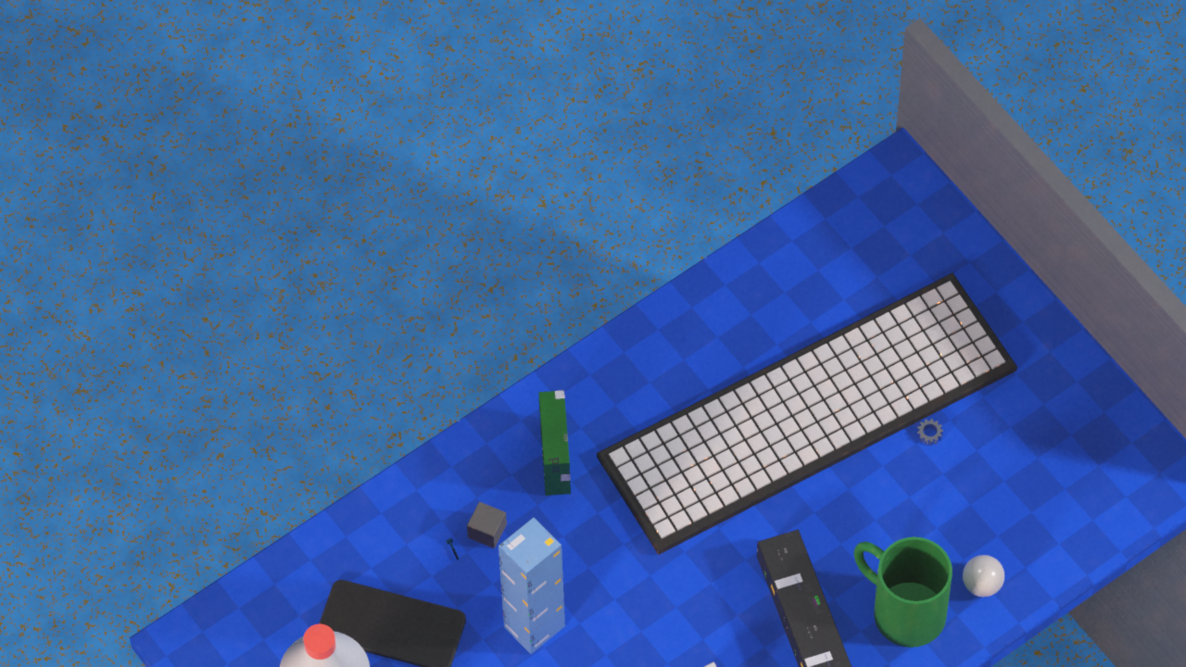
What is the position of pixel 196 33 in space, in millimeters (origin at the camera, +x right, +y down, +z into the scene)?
(-499, -378, 5790)

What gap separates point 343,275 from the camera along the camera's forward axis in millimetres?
5623

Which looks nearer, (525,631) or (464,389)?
(525,631)

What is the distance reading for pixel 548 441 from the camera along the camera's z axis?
4.720 meters

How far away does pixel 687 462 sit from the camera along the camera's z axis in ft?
15.649

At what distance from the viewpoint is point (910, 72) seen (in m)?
4.873

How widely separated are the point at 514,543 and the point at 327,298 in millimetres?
1132

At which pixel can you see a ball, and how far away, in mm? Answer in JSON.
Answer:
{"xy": [983, 575], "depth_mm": 4678}

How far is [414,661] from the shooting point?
467.7 cm

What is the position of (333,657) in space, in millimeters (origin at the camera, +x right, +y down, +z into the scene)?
(-247, 308, 4372)

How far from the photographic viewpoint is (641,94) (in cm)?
574.0

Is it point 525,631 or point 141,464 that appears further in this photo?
point 141,464

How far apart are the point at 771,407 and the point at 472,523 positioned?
13.46 inches

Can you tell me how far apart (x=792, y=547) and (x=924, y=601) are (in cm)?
17.2

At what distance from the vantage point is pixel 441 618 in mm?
4699

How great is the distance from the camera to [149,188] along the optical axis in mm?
5684

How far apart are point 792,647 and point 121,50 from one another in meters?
1.519

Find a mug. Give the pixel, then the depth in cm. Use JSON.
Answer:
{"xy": [909, 589], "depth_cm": 471.2}
